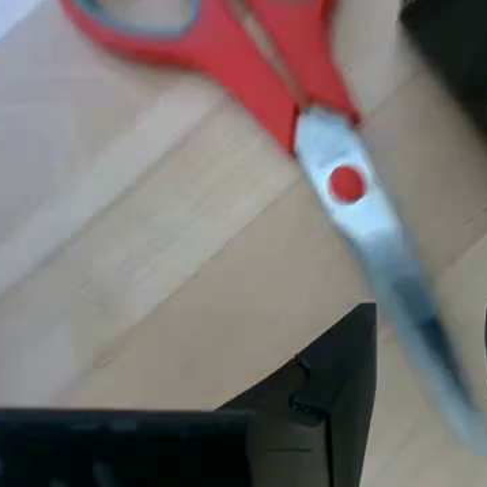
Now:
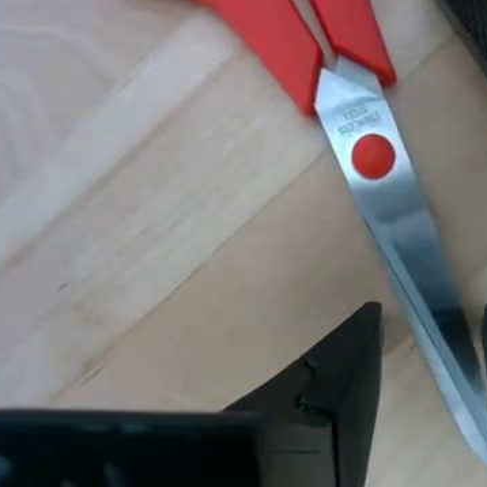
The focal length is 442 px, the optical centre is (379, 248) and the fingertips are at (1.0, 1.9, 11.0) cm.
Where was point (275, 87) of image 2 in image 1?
[258, 130]
